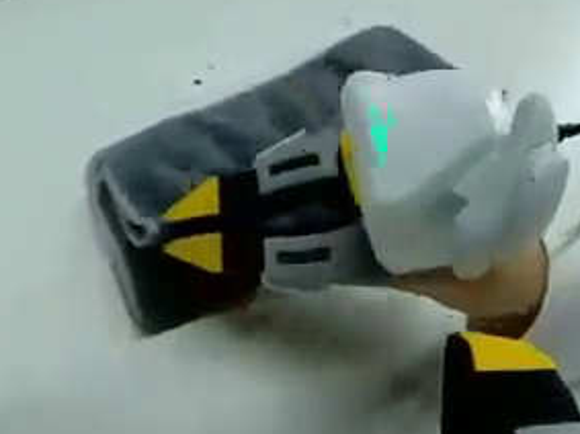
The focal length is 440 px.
Operator: Check: the grey towel located at column 222, row 127 nearer than 190 millimeters to camera?
Robot: nope
Operator: How far is pixel column 328, row 13 from where the picture was taken?
Robot: 548 millimeters
Operator: Depth reading at pixel column 281, row 226?
Robot: 219 millimeters
Operator: Can you tell how far pixel column 195, row 19 is from the camera?
Robot: 533 millimeters
